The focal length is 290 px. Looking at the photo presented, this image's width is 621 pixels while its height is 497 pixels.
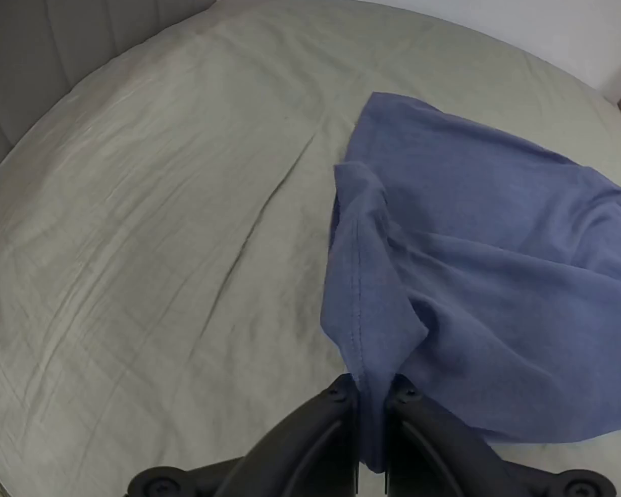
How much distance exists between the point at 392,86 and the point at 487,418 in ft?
1.21

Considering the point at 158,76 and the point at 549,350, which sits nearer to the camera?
the point at 549,350

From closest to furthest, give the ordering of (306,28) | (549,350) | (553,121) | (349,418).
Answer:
(349,418)
(549,350)
(553,121)
(306,28)

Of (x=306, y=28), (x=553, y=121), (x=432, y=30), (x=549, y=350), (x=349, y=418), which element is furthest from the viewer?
(x=432, y=30)

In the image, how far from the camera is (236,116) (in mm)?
283

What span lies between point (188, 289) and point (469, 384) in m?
0.19

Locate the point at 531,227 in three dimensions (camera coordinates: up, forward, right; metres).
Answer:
(0.020, 0.197, 0.189)

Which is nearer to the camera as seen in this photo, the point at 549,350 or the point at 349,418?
the point at 349,418

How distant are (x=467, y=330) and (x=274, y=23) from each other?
63.2 centimetres

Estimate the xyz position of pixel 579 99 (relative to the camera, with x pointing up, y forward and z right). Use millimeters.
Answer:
(392, 427, 641)

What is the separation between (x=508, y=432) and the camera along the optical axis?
0.386ft

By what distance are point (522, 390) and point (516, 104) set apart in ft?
1.42

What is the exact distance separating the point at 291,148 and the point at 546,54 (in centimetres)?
100.3

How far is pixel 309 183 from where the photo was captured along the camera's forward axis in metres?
0.23

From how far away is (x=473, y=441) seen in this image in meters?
0.05

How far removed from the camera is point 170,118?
288 millimetres

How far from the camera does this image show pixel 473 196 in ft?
0.71

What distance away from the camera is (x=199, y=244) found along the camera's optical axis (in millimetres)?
201

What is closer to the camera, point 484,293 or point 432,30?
point 484,293

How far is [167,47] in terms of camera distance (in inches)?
17.28

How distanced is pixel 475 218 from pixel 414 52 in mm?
385

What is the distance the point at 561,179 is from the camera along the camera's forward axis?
0.767 feet

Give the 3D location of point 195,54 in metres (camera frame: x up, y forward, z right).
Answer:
(0.317, 0.395, -0.211)
